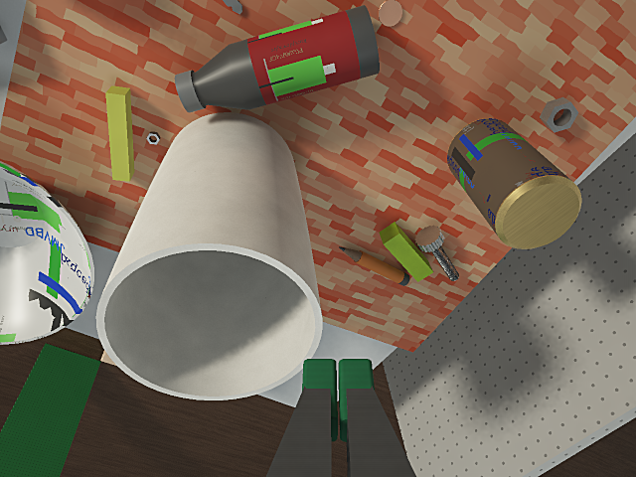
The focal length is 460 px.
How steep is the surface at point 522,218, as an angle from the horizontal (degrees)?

0

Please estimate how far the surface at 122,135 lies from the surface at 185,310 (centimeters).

16

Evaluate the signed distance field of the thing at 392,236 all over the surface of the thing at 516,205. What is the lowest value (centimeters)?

8

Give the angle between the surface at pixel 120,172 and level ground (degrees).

0

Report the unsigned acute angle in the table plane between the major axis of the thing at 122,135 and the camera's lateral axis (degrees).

80

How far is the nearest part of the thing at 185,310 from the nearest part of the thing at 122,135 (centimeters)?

3

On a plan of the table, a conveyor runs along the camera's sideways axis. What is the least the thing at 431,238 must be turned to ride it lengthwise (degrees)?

57

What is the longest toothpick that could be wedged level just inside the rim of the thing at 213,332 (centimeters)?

12

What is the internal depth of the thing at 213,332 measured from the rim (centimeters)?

20

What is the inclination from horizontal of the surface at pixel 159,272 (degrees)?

89

